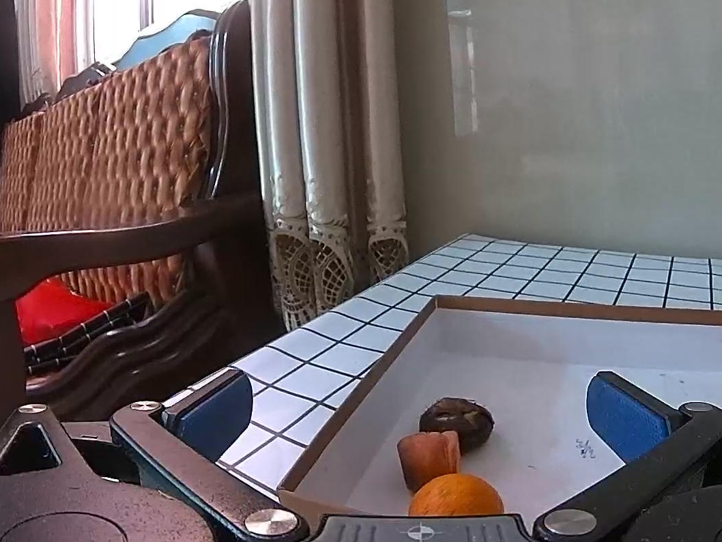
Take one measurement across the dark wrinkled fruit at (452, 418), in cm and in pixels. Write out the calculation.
Actual size ~ 3.7 cm
Endpoints: (428, 406), (489, 437)
Size in pixels = sqrt((489 - 428)**2 + (437 - 406)**2) = 68 px
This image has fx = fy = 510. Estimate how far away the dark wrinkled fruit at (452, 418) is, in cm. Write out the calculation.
Distance from the camera = focal length * actual size / size in pixels = 510 * 3.7 / 68 = 27.8 cm
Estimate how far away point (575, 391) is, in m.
0.32
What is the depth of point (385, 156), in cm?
70.6
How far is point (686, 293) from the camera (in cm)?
47.0
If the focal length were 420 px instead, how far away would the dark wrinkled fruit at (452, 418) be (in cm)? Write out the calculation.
Distance from the camera = focal length * actual size / size in pixels = 420 * 3.7 / 68 = 22.9 cm
